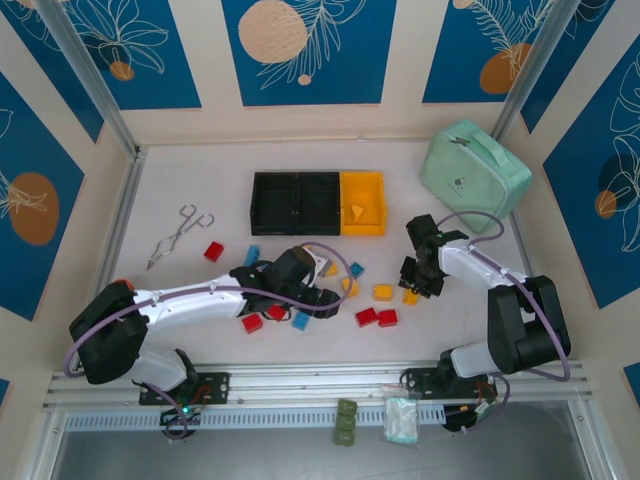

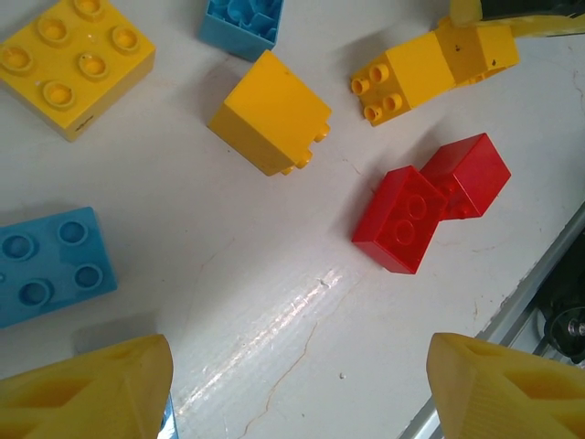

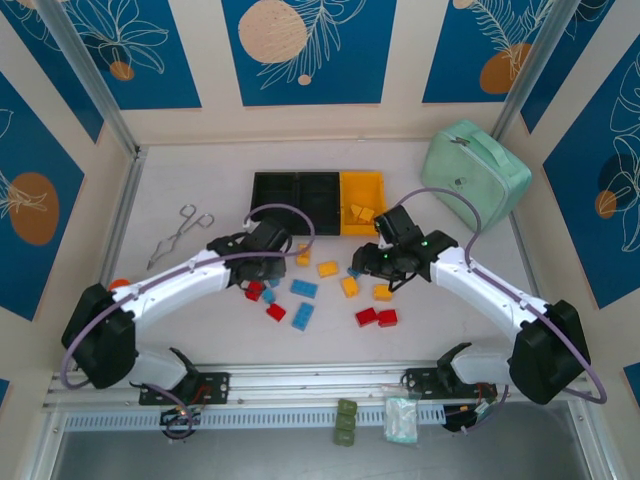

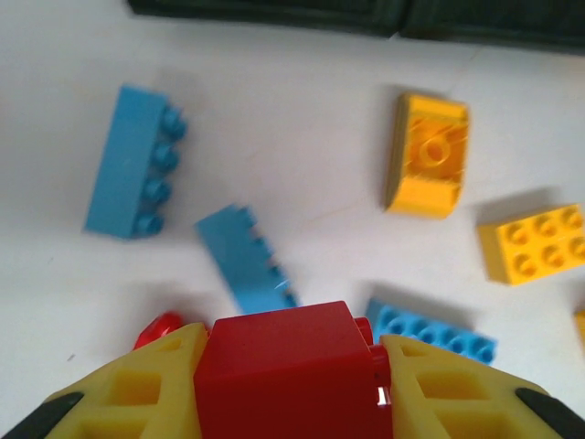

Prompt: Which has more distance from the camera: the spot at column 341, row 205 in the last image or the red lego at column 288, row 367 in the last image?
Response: the spot at column 341, row 205 in the last image

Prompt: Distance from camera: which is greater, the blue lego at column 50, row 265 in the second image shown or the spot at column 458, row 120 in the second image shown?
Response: the spot at column 458, row 120 in the second image shown

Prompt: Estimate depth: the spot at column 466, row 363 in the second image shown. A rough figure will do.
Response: approx. 0.07 meters

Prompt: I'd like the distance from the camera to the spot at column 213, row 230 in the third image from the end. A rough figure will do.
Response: approx. 0.16 meters

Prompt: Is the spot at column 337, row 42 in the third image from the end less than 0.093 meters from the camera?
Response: no

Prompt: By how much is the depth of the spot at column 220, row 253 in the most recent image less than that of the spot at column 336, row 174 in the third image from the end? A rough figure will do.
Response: 0.04 meters

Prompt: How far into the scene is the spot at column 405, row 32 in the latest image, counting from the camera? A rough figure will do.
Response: approx. 0.17 meters

